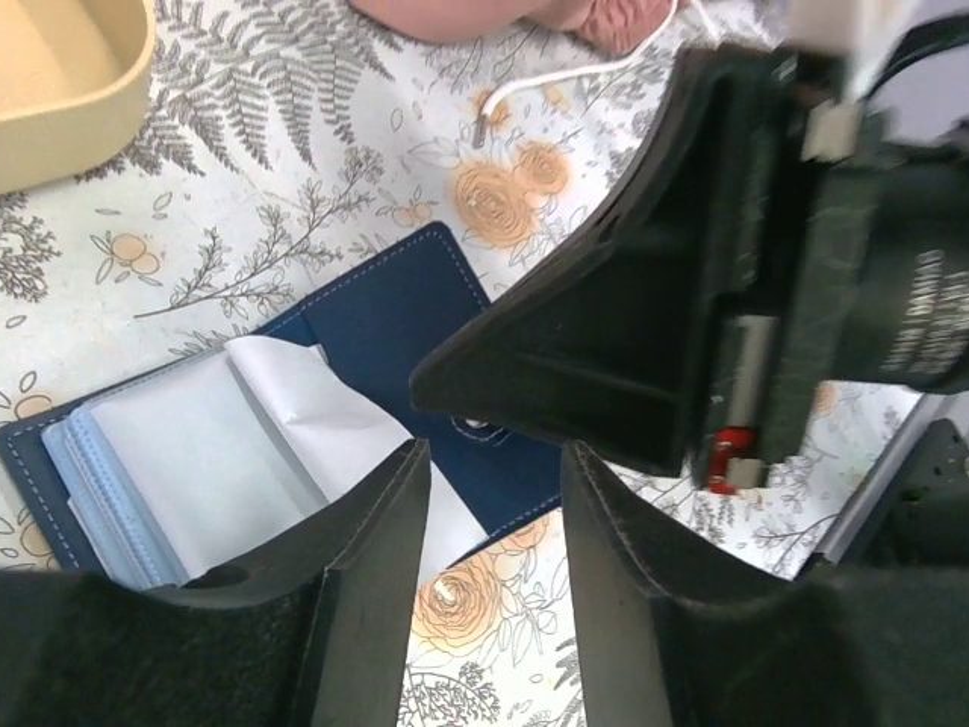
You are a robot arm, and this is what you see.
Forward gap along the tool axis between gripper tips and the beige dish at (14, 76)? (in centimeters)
Roughly 12.9 cm.
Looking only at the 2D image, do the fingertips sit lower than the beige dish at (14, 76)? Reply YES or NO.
YES.
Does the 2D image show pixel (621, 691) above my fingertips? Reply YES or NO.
NO.
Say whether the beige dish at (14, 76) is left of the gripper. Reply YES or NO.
YES
